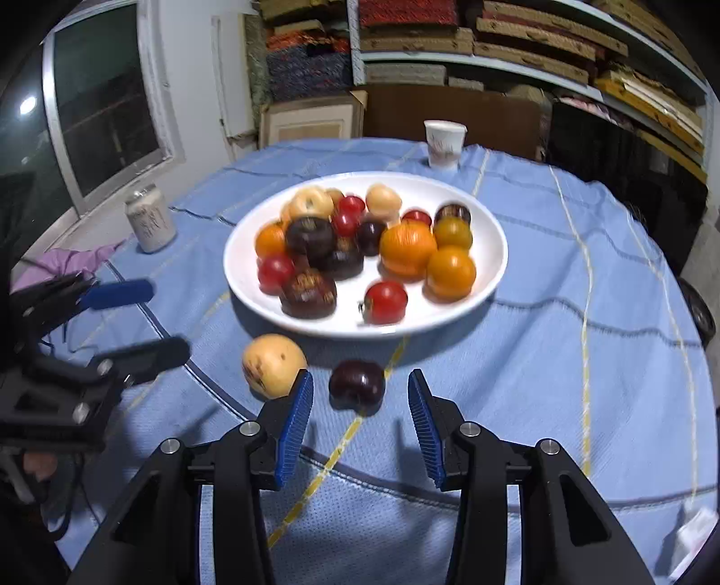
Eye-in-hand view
Query: Verify: the spot at <244, 410> has smaller depth from the camera than the spot at <482, 198>.
Result: yes
Query: Would you say the spot at <553, 250> sits under 12 centimeters away from the camera?
Result: no
Query: camera to the spot at <277, 80> distance pls
(in centimetres)
Result: around 120.5 centimeters
